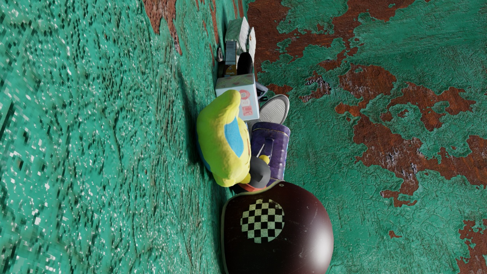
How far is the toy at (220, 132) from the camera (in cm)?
61.8
